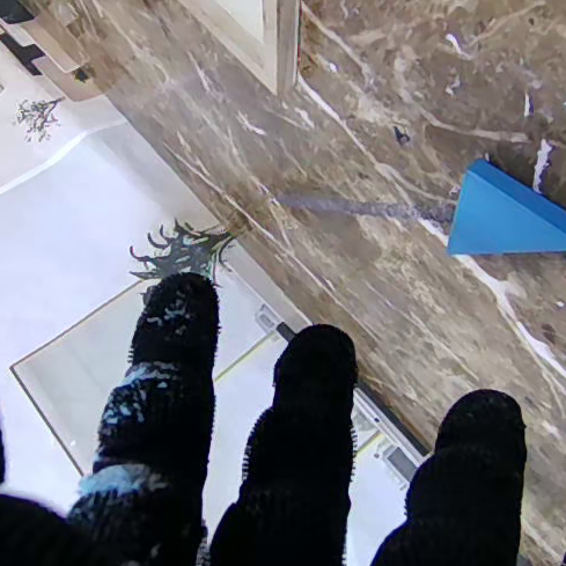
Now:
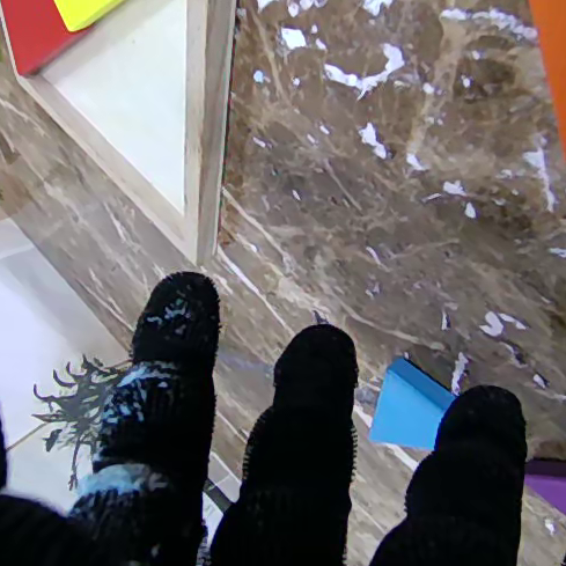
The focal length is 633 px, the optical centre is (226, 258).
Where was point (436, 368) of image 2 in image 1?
[518, 165]
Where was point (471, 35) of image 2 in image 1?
out of view
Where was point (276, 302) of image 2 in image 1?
[356, 126]
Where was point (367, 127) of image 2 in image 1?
out of view
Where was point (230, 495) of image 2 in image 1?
hidden
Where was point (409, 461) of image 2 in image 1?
[489, 281]
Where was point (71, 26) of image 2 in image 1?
out of view
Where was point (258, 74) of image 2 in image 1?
out of view
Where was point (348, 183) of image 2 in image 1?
out of view
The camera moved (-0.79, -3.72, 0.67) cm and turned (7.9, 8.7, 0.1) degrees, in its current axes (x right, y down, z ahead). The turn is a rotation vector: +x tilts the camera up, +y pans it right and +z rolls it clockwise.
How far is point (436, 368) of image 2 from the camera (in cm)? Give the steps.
Same point in image 1: (518, 165)
Lens distortion: small
Without the rotation = (518, 165) rotated by (-7.9, -8.7, -0.1) degrees = (406, 255)
Disparity in y = 255 - 368 = -113 px
Pixels from centre = 255 - 258 = -3 px
Depth = (focal length * move down - pixels from centre * move ahead) / disparity = (633 * (-3.72) - (-3) * 0.67) / (-113) = (-2354.76 - (-2.01)) / (-113) = -2352.75 / (-113) = 20.8 cm
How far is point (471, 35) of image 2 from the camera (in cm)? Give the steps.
Same point in image 1: out of view, so can't triangulate
Depth by eye ≈ 13.7 cm
